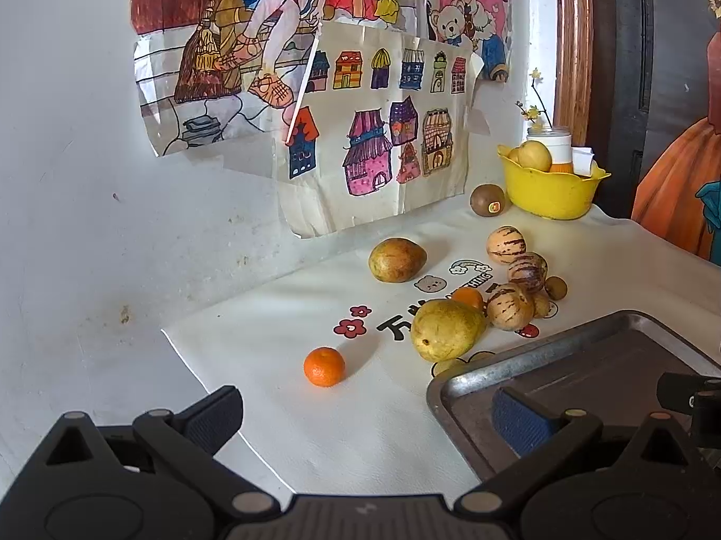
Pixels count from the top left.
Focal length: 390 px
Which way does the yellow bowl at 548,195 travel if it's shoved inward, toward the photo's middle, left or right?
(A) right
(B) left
(B) left
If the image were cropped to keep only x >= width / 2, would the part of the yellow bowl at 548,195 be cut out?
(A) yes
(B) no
(B) no
